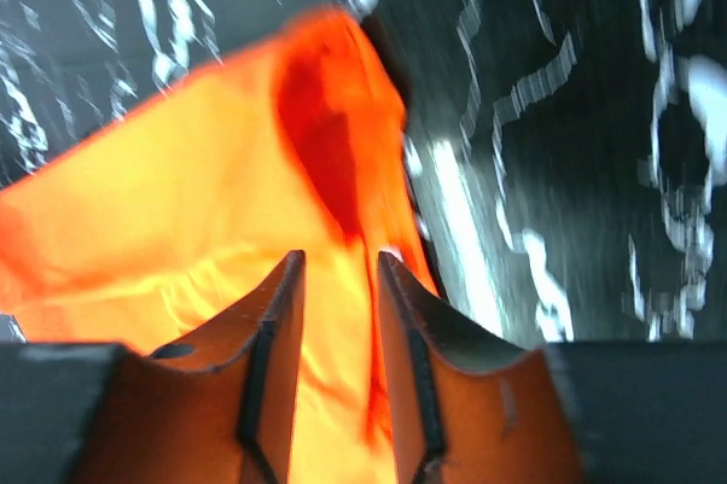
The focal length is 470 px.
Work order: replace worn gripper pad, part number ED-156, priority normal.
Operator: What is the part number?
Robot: The part number is ED-156.
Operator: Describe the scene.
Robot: A bright orange cloth lies folded on a shiny black surface with white veining. The two fingers of a gripper reach in from the bottom of the view, over the cloth. The picture is somewhat blurry, and light reflects off the surface to the right.
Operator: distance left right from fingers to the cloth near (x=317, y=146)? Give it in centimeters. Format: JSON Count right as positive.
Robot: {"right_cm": -1.0}
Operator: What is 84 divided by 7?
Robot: It's 12.
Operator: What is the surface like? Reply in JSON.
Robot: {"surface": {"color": "black", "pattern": "white marble-like veins", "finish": "glossy"}}
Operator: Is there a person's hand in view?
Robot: No, none is visible.
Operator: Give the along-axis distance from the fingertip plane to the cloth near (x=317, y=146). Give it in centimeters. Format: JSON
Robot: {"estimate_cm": 6.4}
